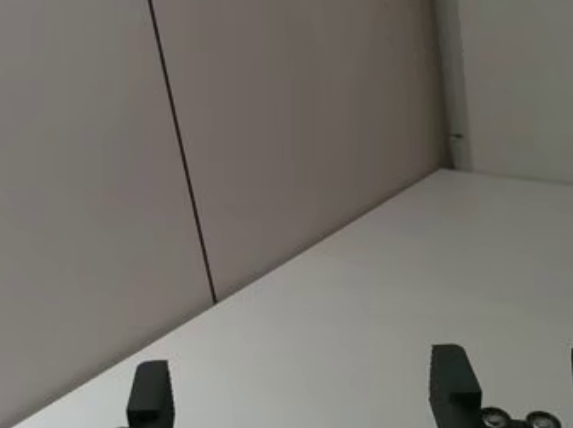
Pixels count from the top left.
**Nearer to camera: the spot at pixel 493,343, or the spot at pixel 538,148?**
The spot at pixel 493,343.

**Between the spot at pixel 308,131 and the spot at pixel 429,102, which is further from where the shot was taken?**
The spot at pixel 429,102.

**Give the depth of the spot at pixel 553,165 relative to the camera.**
81.1 cm.

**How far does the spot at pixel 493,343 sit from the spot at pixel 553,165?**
33.8 cm.

